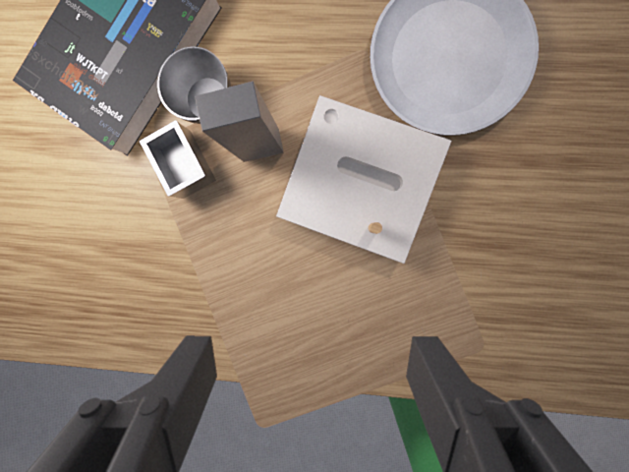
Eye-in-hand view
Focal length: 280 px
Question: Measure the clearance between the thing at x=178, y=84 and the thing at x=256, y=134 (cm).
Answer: about 2.5 cm

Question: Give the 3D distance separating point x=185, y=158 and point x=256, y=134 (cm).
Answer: about 14.7 cm

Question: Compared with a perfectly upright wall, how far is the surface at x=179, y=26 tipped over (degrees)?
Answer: about 90 deg

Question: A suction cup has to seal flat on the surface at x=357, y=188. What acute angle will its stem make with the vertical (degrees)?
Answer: about 0 deg

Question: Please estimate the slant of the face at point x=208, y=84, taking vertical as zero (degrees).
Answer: about 89 deg

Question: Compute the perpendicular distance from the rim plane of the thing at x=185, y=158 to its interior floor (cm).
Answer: about 3.1 cm

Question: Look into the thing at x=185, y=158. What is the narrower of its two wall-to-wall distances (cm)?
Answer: about 4.3 cm

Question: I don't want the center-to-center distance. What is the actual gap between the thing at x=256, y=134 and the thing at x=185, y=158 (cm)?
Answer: about 4.6 cm

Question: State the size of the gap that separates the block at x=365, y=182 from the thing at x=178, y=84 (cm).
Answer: about 10.7 cm

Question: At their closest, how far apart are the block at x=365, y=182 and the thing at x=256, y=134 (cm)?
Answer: about 2.5 cm

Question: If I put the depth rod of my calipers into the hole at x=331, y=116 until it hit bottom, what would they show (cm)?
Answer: about 0.5 cm

